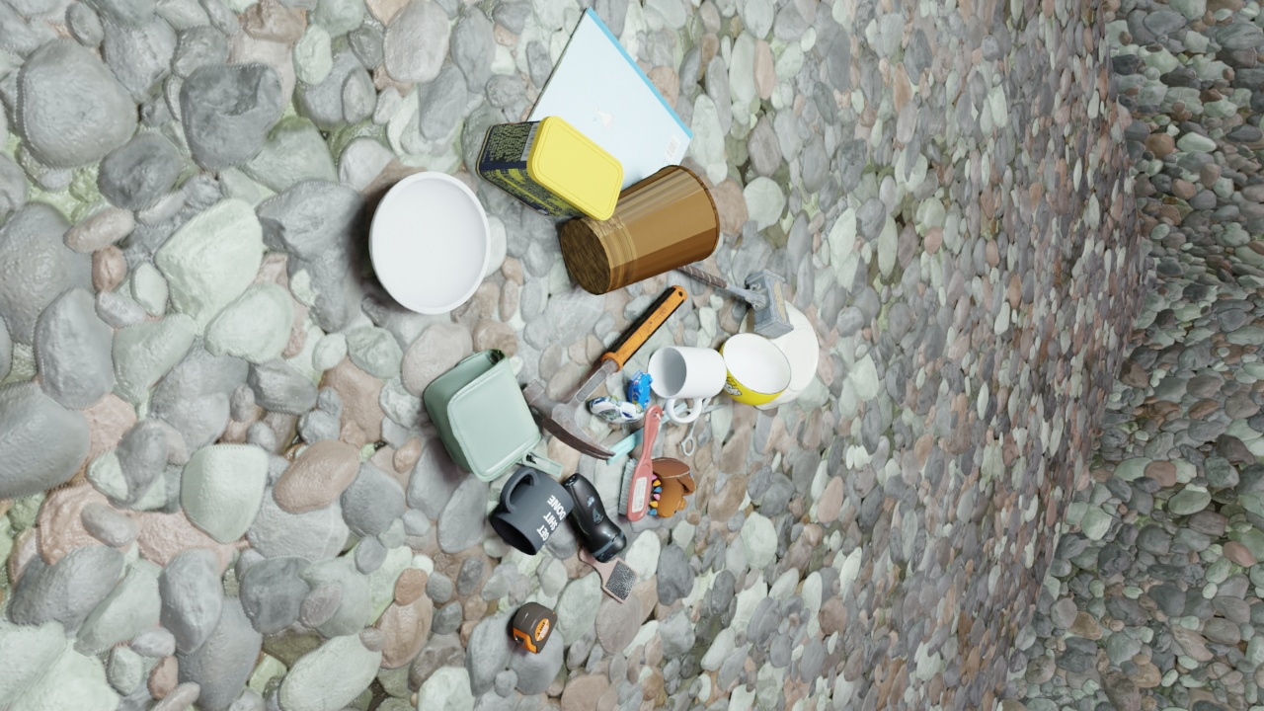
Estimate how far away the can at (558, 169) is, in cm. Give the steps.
Edge pixels: (488, 129), (616, 205)
True size ≈ 17.2 cm
Size in pixels = √((616 - 488)² + (205 - 129)²) = 149 px
Focal length ≈ 910 px
Distance from the camera = focal length × true size / size in pixels = 910 × 17.2 / 149 = 105.0 cm
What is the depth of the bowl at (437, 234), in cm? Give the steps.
Edge pixels: (429, 171), (429, 314)
True size ≈ 15.3 cm
Size in pixels = 314 - 171 = 143 px
Distance from the camera = focal length × true size / size in pixels = 910 × 15.3 / 143 = 97.4 cm
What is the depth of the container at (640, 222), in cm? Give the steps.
Edge pixels: (562, 256), (715, 204)
True size ≈ 20.5 cm
Size in pixels = √((715 - 562)² + (256 - 204)²) = 162 px
Distance from the camera = focal length × true size / size in pixels = 910 × 20.5 / 162 = 115.2 cm
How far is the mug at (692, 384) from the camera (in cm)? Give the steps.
Edge pixels: (647, 371), (727, 371)
True size ≈ 11.4 cm
Size in pixels = 727 - 647 = 80 px
Distance from the camera = focal length × true size / size in pixels = 910 × 11.4 / 80 = 129.7 cm
